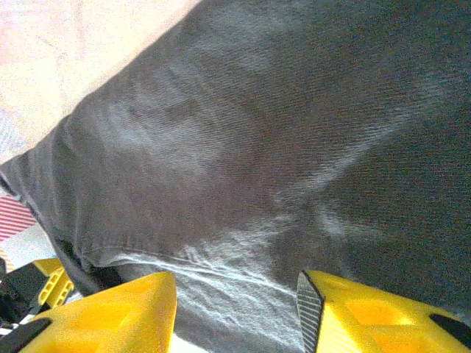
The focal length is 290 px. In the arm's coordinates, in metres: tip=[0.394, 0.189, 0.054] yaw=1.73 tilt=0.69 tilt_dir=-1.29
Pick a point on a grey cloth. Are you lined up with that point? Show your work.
Grey cloth: at (283, 137)
Where the gripper would land if it went straight down: (299, 221)
Gap right in the picture ~ -0.010 m
Gap up in the picture ~ 0.035 m
Picture right, in the arm's axes = (cos(yaw), sin(yaw)) = (cos(1.73), sin(1.73)) = (-0.159, 0.987)
Picture up, in the arm's axes = (-sin(yaw), cos(yaw)) = (-0.987, -0.159)
Move = gap right * picture right + gap up * picture up = -0.010 * (-0.159, 0.987) + 0.035 * (-0.987, -0.159) = (-0.033, -0.015) m
Goal = tip + move = (0.394, 0.189) + (-0.033, -0.015) = (0.361, 0.174) m
Length of the move = sqrt((-0.033)**2 + (-0.015)**2) = 0.036 m
Lined up (within 0.02 m)? 0.036 >= 0.02, so no
